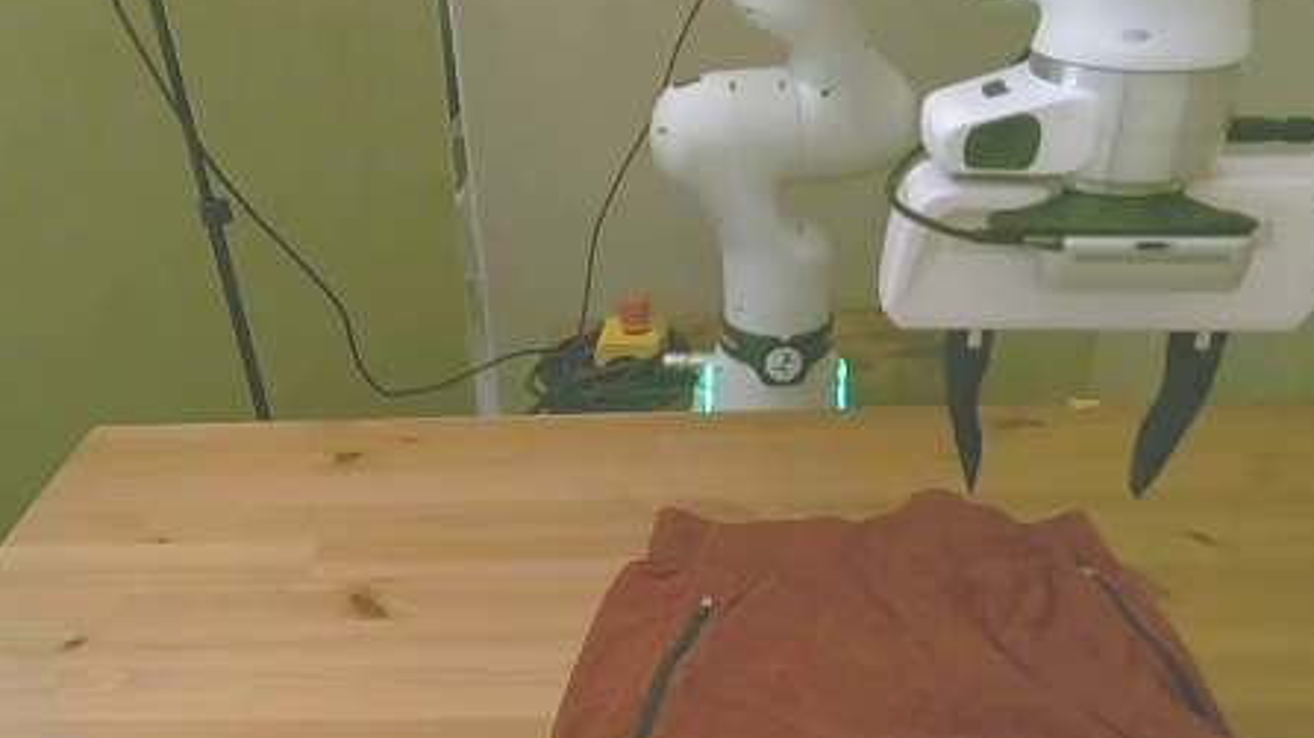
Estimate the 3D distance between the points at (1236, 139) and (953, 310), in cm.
13.9
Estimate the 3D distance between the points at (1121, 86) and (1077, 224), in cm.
7.1
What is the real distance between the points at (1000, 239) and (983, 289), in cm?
2.4
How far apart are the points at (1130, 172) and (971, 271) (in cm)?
8.1
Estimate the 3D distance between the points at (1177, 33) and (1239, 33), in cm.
3.1
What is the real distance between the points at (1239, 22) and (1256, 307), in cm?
13.3
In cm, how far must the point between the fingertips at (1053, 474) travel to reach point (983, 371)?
8.0
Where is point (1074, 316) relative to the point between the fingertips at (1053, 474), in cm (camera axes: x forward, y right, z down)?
-6.4, -1.5, -7.4
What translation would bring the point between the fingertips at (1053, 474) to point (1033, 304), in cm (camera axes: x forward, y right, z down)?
-6.6, -3.5, -7.9
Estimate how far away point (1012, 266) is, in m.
0.54
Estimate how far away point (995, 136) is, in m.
0.50
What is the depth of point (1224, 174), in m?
0.51
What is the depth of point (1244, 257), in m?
0.53
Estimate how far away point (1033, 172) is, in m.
0.51
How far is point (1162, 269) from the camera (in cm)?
53.7
